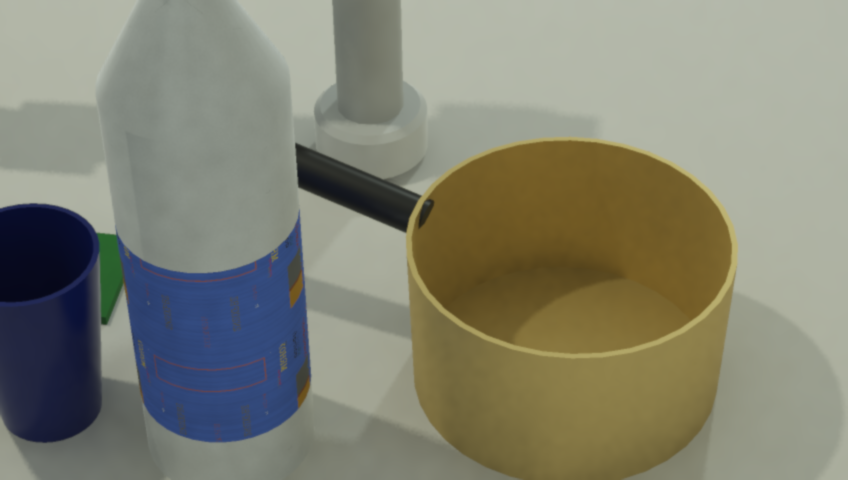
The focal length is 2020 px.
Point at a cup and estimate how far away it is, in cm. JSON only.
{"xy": [51, 326], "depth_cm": 100.0}
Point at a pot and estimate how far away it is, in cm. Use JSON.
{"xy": [558, 287], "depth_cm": 114.3}
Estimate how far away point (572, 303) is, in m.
1.13
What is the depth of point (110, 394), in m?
1.09
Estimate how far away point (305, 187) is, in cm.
107.4
